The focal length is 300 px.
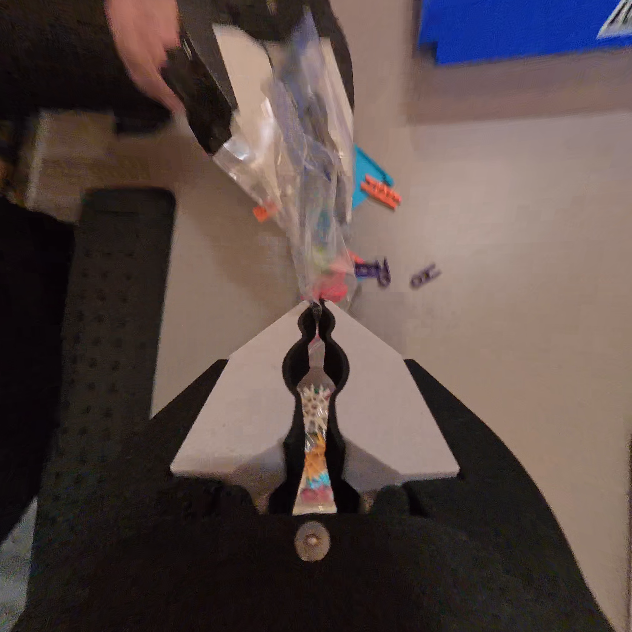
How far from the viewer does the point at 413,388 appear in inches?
3.30

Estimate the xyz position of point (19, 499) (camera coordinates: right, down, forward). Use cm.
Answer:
(-26.2, 16.2, 25.9)

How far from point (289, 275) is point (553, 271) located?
0.216 m

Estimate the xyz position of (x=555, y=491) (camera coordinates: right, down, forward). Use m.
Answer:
(0.182, 0.134, 0.224)

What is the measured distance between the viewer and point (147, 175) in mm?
327

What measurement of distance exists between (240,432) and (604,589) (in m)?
0.319

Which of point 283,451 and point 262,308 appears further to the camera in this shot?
point 262,308

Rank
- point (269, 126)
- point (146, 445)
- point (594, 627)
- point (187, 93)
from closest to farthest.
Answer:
point (594, 627)
point (146, 445)
point (269, 126)
point (187, 93)

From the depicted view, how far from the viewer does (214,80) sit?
0.152 m

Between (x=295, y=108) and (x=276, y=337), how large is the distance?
10.8cm

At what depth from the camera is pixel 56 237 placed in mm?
317

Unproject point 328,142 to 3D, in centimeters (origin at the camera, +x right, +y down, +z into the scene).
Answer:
(0.6, -9.1, 16.7)

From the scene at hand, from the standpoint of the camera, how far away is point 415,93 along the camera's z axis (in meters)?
0.285

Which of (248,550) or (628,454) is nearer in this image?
(248,550)

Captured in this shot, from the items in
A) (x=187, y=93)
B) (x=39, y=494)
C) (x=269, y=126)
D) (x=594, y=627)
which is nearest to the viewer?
(x=594, y=627)

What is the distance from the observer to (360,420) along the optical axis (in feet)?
0.242

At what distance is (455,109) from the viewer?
0.276 m

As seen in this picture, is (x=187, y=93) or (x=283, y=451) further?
(x=187, y=93)

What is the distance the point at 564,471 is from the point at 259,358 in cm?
26.5

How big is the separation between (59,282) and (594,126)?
496mm

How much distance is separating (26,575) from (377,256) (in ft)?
7.363

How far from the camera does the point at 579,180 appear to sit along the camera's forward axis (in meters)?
0.249

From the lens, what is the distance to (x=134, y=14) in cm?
20.9
